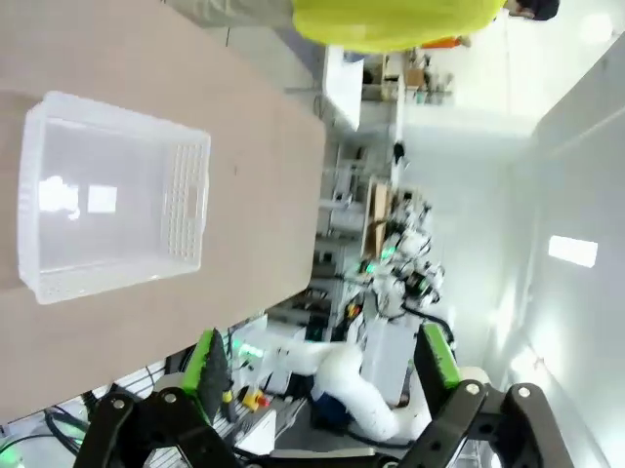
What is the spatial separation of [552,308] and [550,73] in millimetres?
2712

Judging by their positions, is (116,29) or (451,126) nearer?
(116,29)

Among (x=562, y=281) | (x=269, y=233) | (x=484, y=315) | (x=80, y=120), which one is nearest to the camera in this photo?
(x=80, y=120)

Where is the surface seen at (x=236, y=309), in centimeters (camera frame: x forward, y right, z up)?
(81.7, -17.9, -16.9)

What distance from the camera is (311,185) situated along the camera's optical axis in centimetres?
116.9

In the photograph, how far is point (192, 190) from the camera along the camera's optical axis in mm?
527

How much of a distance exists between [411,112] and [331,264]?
95.15 inches

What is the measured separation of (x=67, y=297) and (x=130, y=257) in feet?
0.595

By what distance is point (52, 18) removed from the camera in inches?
10.74

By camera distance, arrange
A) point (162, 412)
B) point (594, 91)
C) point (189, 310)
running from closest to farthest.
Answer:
1. point (162, 412)
2. point (189, 310)
3. point (594, 91)

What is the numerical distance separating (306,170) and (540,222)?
3.345 metres

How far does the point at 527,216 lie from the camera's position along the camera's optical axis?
12.149ft

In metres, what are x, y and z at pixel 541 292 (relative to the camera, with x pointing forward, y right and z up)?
(3.088, 2.362, -0.552)

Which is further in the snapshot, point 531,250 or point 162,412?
point 531,250

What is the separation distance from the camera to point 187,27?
0.503 m

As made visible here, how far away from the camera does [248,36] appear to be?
6.877 feet

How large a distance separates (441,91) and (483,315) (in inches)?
118.11

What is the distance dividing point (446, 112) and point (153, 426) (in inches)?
175.80

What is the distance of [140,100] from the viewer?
1.481 ft

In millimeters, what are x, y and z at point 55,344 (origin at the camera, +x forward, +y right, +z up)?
(361, -336, -139)

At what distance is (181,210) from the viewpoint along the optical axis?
53.6 centimetres

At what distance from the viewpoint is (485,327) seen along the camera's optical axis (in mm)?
4354

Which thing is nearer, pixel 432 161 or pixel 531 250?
pixel 531 250
